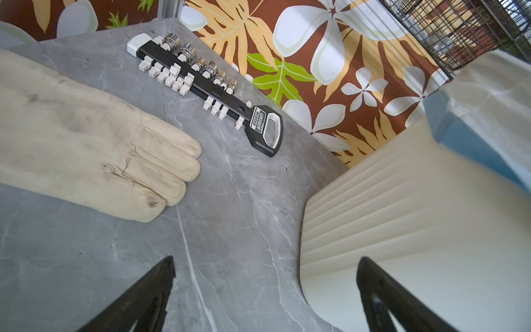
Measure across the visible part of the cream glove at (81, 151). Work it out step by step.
Physical span ≈ 13.4 cm
Edge pixels: (62, 199), (107, 92)
Span in pixels = √((107 - 62)² + (199 - 92)²) = 116 px
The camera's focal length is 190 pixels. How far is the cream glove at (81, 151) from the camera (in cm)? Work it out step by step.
Depth = focal length · physical span / span in pixels = 190 · 13.4 / 116 = 21.9 cm
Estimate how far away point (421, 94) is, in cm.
42.3
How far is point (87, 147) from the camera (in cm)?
20.5
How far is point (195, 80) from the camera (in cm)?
35.3
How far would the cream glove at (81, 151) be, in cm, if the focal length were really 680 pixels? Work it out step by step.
Depth = focal length · physical span / span in pixels = 680 · 13.4 / 116 = 78.6 cm
